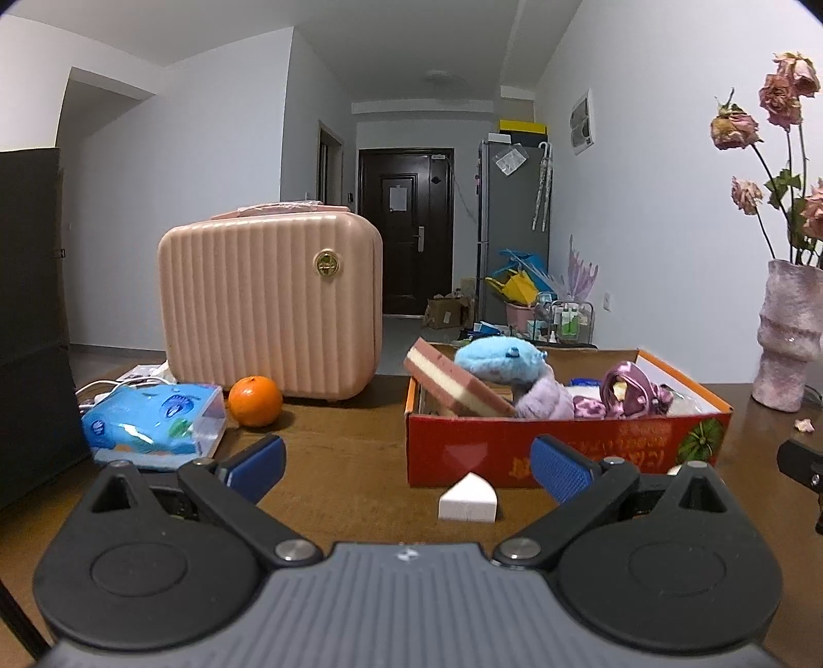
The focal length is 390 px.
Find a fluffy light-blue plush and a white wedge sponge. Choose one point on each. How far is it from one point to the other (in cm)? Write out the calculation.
Fluffy light-blue plush: at (507, 360), depth ≈ 34.1 cm
White wedge sponge: at (472, 499), depth ≈ 27.3 cm
Offset in the image plane ≈ 11.1 cm
Depth offset = 34.1 − 27.3 = 6.8 cm
Straight-line distance = √(offset in the image plane² + depth offset²) = √(11.1² + 6.8²) = 13.0 cm
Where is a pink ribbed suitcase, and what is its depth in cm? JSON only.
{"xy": [264, 291], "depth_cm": 44.0}
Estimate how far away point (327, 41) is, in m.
2.465
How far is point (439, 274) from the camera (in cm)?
480.4
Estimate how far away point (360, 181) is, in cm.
457.3
